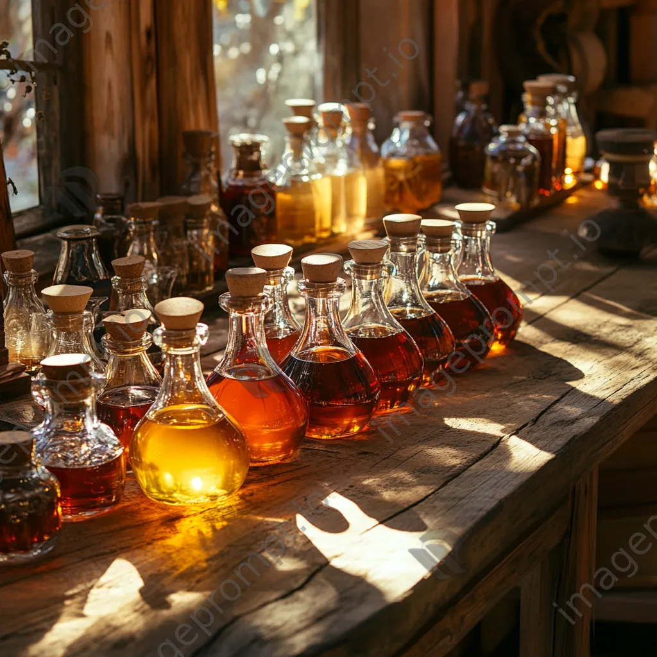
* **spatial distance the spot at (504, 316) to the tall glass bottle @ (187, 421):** 0.5 m.
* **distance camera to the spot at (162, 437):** 1.2 m.
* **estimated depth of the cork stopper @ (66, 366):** 1.2 m.
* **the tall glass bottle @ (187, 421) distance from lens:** 1.2 m.
